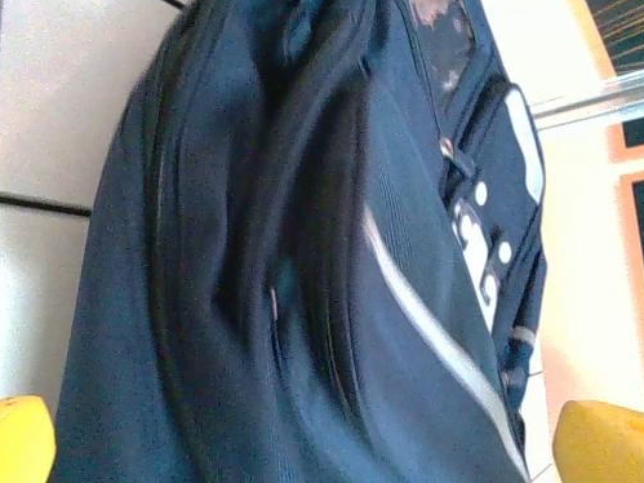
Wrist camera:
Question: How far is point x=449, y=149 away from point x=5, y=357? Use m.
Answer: 0.239 meters

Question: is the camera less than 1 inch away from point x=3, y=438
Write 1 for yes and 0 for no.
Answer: 0

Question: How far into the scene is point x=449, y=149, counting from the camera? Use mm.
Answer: 294 millimeters

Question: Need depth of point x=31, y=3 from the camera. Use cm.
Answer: 16.6 centimeters

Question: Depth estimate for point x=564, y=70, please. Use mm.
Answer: 589 millimeters

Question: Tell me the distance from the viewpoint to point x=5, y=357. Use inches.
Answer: 5.8 inches

